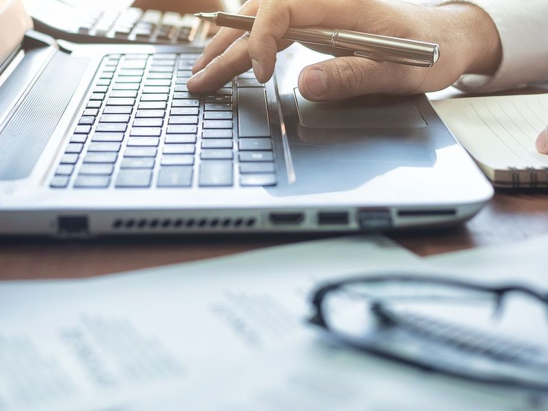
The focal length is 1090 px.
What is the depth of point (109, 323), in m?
0.40
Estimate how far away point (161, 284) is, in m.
0.42
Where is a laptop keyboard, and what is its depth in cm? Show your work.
Position in the image: (168, 130)
Opposite edges: (74, 130), (268, 130)
Size in the image = 268 - 74 = 194 px
True size ≈ 9.6 cm
Distance = focal length × true size / size in the image = 1090 × 9.6 / 194 = 53.9 cm
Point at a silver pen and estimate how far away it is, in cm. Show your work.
Position in the image: (343, 41)
Opposite edges: (194, 14), (437, 57)
Size in the image = √((437 - 194)² + (57 - 14)²) = 247 px
True size ≈ 13.2 cm
Distance = focal length × true size / size in the image = 1090 × 13.2 / 247 = 58.3 cm
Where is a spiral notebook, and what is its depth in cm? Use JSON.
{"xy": [510, 138], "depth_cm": 55.4}
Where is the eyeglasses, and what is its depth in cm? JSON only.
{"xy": [534, 339], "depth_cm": 38.2}
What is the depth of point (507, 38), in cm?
65.4
